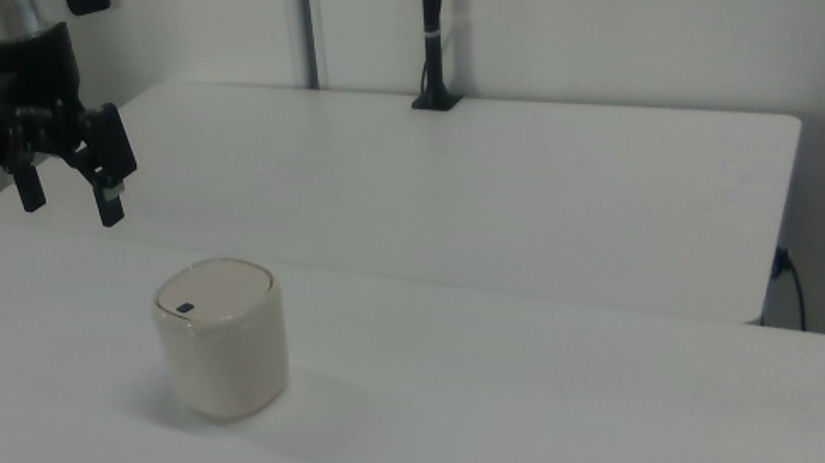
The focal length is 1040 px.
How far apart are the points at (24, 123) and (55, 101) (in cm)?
4.2
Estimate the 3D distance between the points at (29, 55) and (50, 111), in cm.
5.3
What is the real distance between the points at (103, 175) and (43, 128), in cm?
5.9
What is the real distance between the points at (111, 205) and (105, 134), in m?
0.067
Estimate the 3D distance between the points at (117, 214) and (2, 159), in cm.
12.3
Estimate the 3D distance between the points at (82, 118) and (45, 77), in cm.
4.3
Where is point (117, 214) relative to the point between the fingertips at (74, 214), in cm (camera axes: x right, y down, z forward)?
4.3, 0.4, -3.8
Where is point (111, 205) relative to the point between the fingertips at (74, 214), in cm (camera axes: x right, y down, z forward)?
4.0, -0.3, -4.4
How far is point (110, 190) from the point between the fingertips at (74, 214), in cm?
6.6
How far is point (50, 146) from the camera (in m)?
0.837
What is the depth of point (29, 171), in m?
0.905
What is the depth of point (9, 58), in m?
0.784
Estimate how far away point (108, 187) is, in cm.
84.4
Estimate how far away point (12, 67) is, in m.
0.787
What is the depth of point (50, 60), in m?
0.796
